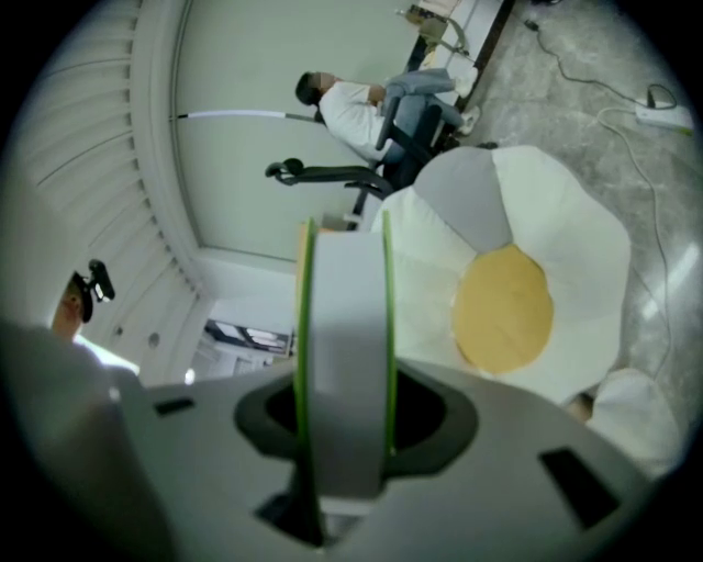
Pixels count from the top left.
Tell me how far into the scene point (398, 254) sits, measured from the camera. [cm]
53.9 centimetres

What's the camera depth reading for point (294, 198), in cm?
146.1 centimetres

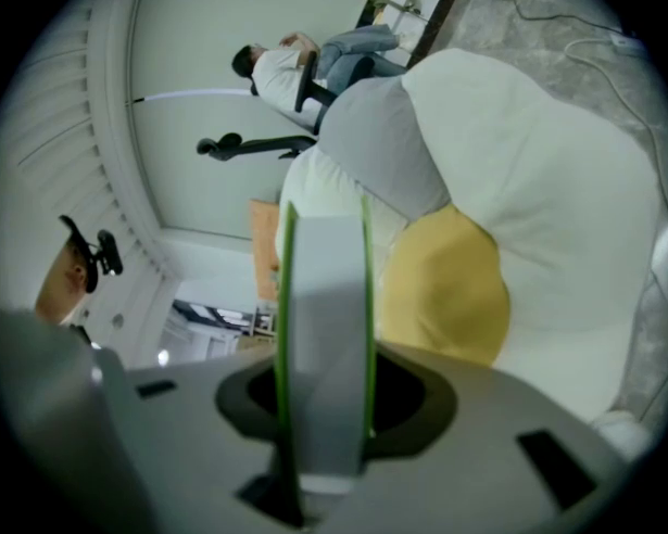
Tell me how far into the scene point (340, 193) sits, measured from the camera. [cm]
36.7 centimetres

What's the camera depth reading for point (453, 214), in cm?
26.4 centimetres

